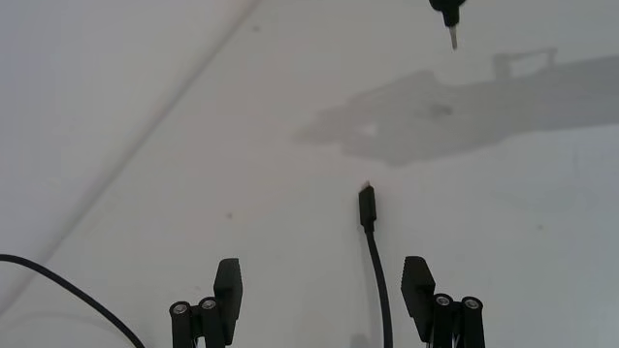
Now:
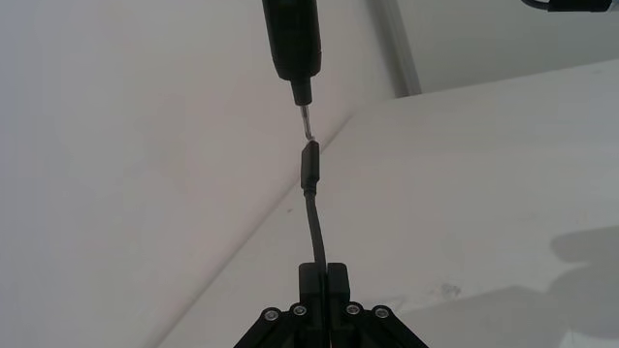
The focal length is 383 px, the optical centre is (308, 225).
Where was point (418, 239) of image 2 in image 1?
[408, 56]
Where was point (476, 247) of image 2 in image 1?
[476, 64]
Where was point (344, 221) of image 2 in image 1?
[322, 37]
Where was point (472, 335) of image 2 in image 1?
[461, 157]
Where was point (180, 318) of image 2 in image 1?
[134, 150]
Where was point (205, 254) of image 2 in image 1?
[156, 76]
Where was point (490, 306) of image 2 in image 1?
[484, 127]
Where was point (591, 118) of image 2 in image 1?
out of view
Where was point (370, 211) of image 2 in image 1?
[353, 25]
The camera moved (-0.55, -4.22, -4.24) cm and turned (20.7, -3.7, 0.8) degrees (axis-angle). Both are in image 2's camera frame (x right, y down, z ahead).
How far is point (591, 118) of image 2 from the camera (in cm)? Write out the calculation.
In image 1: out of view, so can't triangulate
Depth ≈ 55.2 cm
